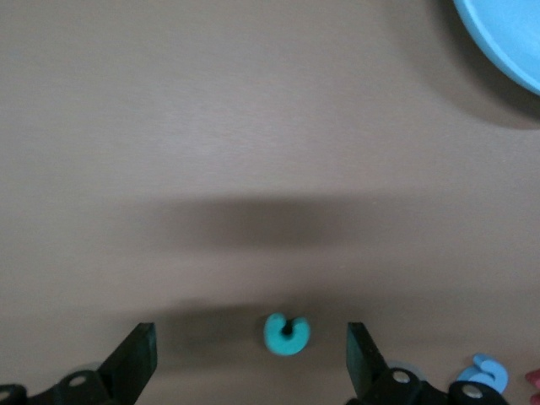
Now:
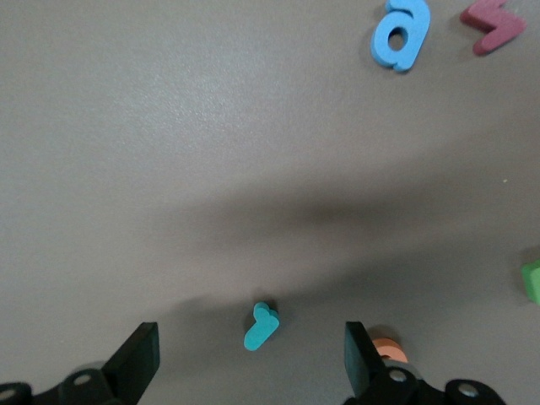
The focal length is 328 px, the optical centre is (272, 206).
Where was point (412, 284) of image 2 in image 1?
out of view
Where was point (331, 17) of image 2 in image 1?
[430, 355]
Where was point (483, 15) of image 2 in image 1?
out of view
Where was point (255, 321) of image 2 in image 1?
out of view
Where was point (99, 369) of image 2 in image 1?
on the gripper
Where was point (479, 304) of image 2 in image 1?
out of view
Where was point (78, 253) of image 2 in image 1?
out of view
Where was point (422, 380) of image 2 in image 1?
on the gripper
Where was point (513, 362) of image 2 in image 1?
out of view
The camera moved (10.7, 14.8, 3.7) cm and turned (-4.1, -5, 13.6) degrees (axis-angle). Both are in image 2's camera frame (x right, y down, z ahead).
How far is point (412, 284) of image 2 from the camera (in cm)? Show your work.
Same point in image 1: out of view, so can't triangulate
Depth by eye ~ 19.0 cm
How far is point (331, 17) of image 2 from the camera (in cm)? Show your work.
Same point in image 1: (430, 355)
Lens distortion: small
Without the rotation = (430, 355) rotated by (4.1, 5, -13.6) degrees = (491, 289)
Parallax in y = 289 - 17 = 272 px
Pixels from centre = 289 - 206 = 83 px
Depth = (focal length * move down - pixels from centre * move ahead) / parallax = (328 * 14.8 - 83 * 3.7) / 272 = (4854.4 - 307.1) / 272 = 4547.3 / 272 = 16.7 cm
